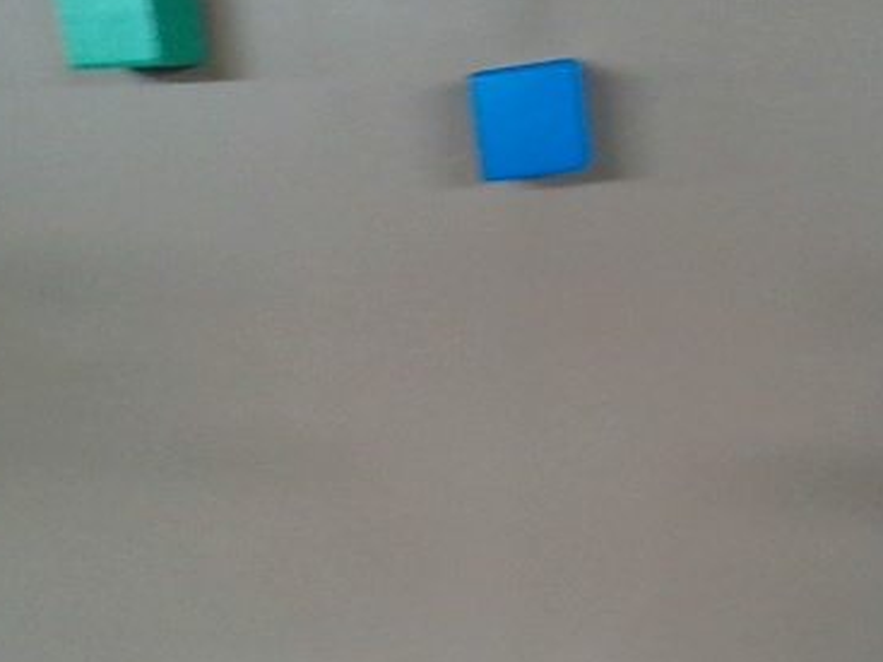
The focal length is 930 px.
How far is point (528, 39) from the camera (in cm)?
45.8
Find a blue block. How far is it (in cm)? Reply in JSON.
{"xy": [530, 107], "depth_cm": 42.7}
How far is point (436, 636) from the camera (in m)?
0.599
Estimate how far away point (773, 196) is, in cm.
46.8
